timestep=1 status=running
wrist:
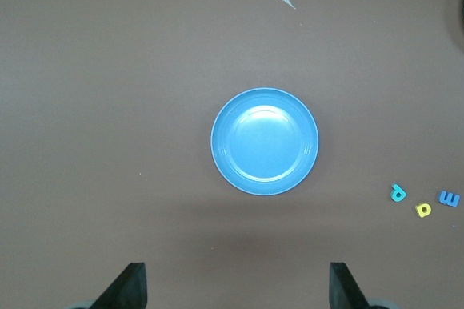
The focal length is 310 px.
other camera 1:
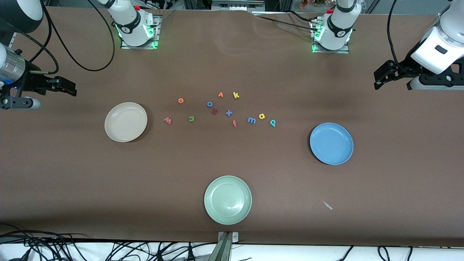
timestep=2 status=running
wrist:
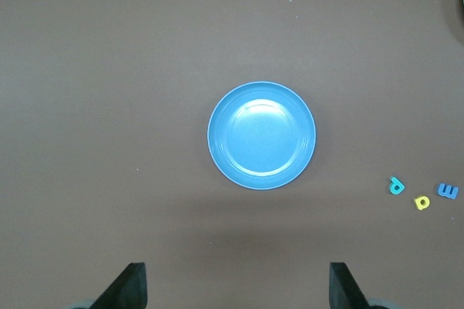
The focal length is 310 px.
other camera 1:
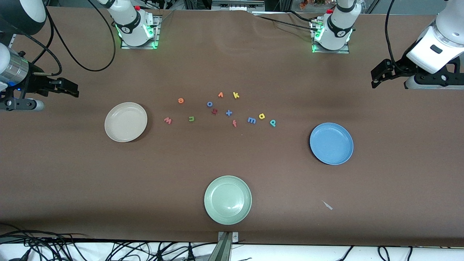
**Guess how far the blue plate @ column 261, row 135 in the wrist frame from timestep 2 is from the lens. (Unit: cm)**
58.2 centimetres.

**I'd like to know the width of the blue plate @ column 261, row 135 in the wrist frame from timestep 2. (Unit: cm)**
19.8 centimetres.

